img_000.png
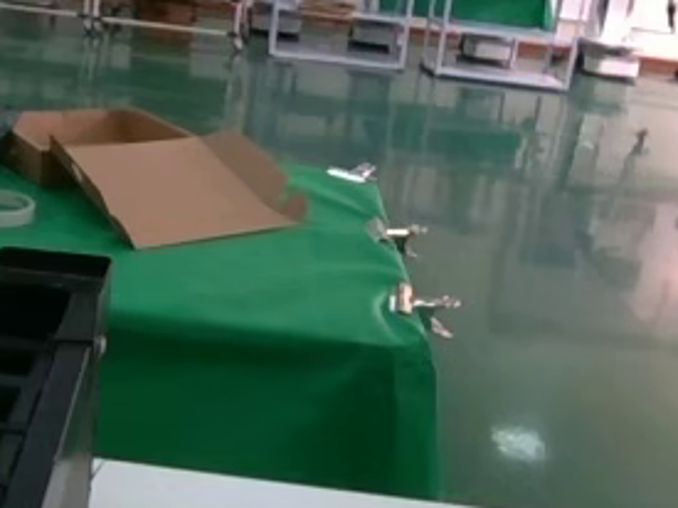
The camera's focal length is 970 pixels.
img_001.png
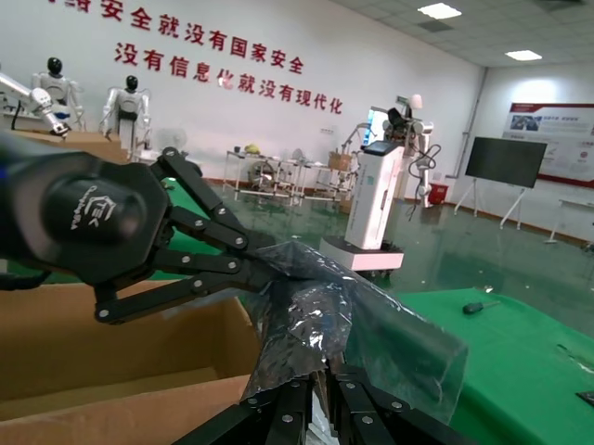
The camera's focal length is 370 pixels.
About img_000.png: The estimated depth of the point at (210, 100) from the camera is 5.2 m.
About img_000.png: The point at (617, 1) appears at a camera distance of 7.0 m.
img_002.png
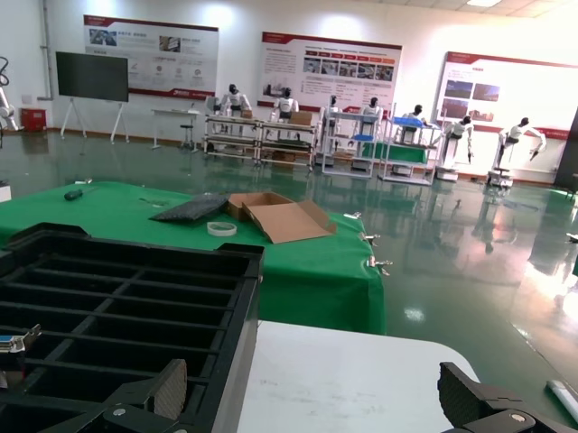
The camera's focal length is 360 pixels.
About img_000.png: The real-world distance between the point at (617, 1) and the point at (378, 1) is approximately 1.7 m.
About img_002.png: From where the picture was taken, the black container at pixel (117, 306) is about 0.4 m away.
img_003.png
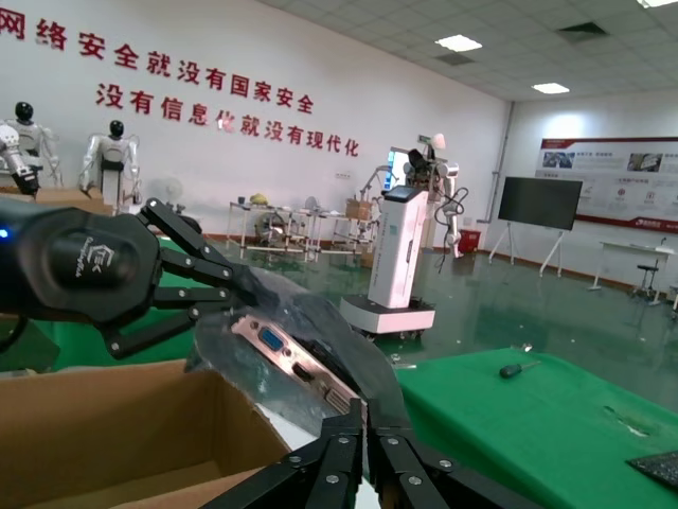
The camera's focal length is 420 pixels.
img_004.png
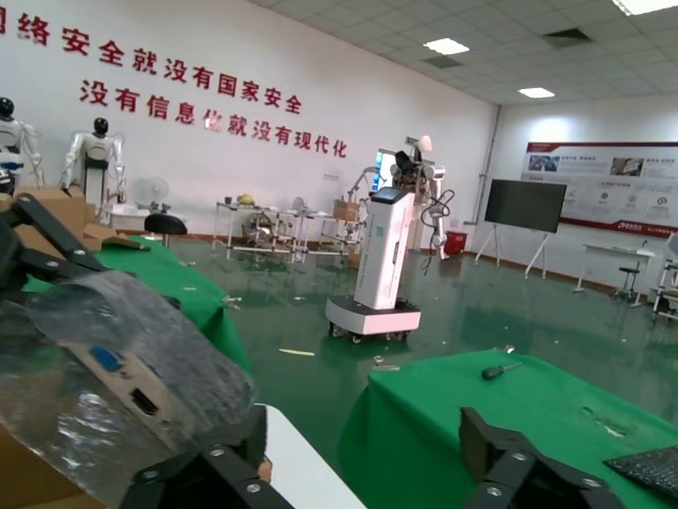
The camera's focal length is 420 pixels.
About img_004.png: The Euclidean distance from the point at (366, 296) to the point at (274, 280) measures 1.8 m.
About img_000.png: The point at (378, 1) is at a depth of 6.7 m.
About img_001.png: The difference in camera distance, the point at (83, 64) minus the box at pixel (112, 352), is 4.1 m.
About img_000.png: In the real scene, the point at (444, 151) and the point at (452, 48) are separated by 2.1 m, point to point.
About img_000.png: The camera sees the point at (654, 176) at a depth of 5.3 m.
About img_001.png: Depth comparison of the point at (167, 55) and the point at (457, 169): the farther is the point at (457, 169).
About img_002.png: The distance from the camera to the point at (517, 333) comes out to 2.4 m.
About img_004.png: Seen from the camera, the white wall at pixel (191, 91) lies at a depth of 5.2 m.
